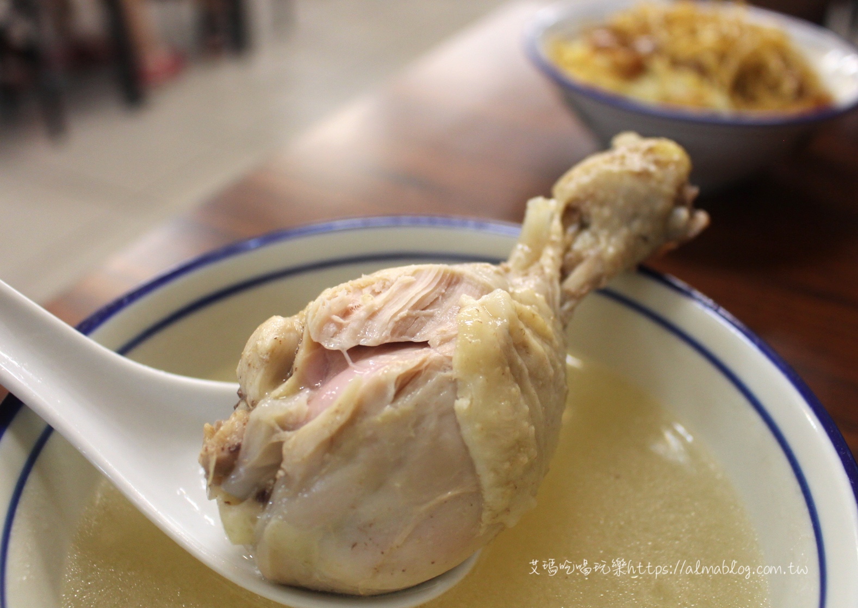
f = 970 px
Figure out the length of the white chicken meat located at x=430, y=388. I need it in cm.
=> 11.5 cm
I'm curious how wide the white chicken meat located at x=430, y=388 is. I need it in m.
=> 0.058 m
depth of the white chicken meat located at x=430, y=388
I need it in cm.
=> 18.6 cm
